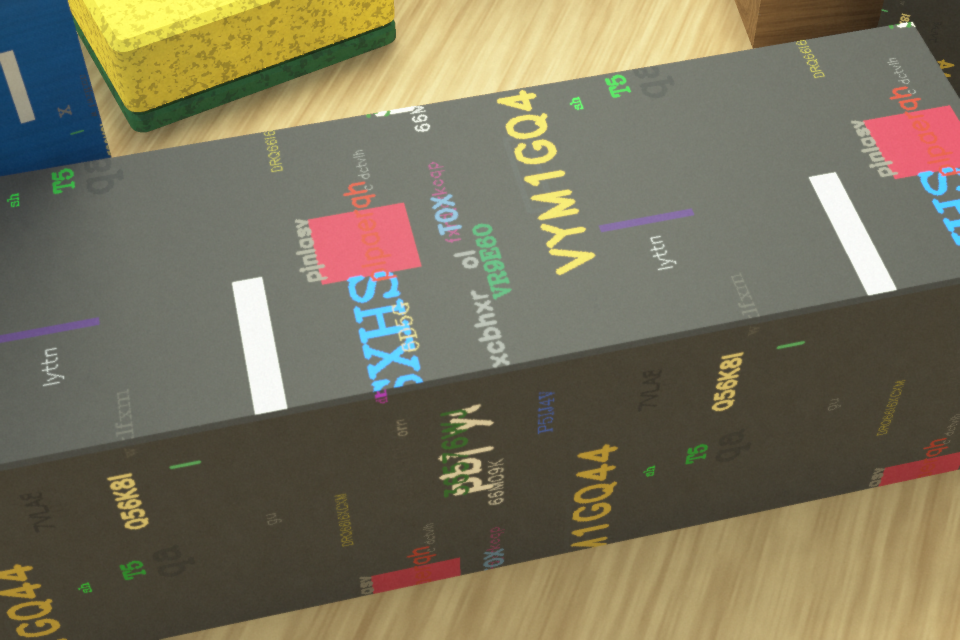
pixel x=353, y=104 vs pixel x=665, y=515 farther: pixel x=353, y=104
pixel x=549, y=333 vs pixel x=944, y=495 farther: pixel x=944, y=495
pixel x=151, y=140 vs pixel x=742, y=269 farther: pixel x=151, y=140
